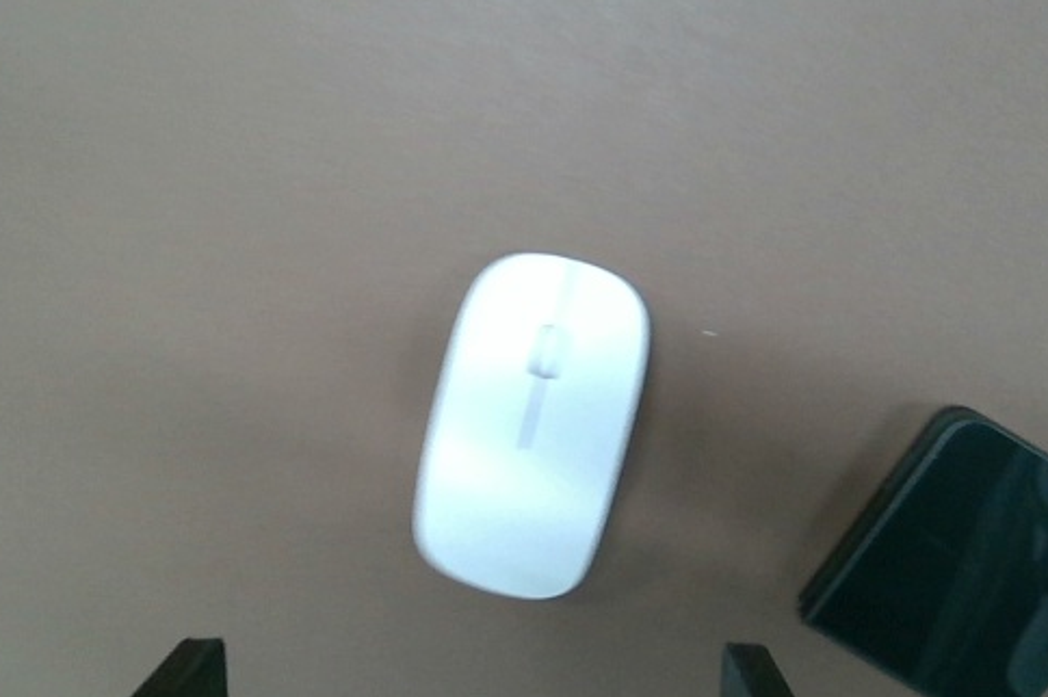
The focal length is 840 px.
Please tell me how long the mouse at (544,373) is. Answer in a sentence.
I'd say 11.2 centimetres.

Depth estimate for the mouse at (544,373), please. Answer in a sentence.
It's about 25.4 centimetres away.

Looking at the picture, what's the actual width of the mouse at (544,373)? Tell me briefly.
6.2 centimetres, roughly.

